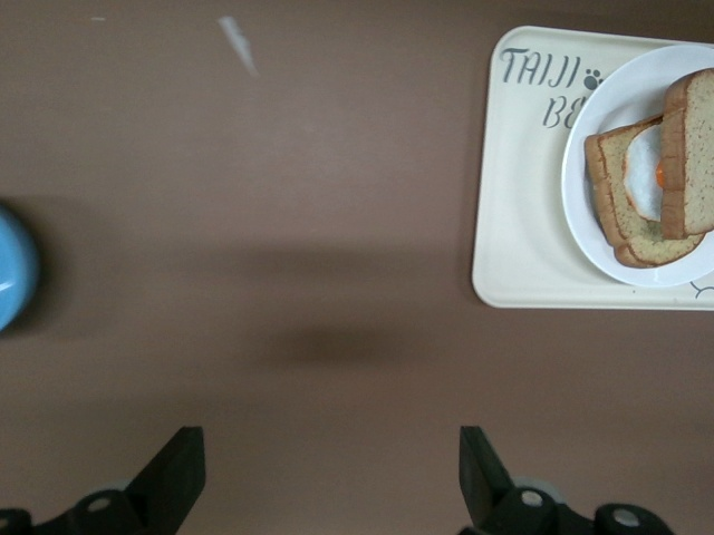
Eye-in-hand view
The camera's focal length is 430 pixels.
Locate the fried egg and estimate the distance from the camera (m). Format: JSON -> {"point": [645, 171], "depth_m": 0.40}
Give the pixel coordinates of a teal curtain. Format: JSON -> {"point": null}
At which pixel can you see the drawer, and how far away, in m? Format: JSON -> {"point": null, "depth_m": null}
